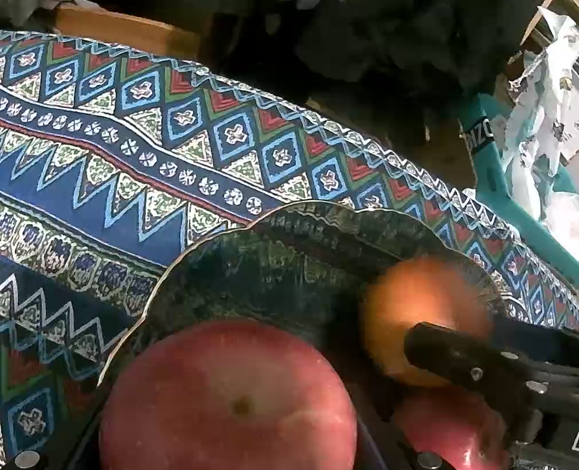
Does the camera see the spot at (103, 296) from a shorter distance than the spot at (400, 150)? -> yes
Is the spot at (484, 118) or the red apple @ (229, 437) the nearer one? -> the red apple @ (229, 437)
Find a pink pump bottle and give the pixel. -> can't see any pink pump bottle
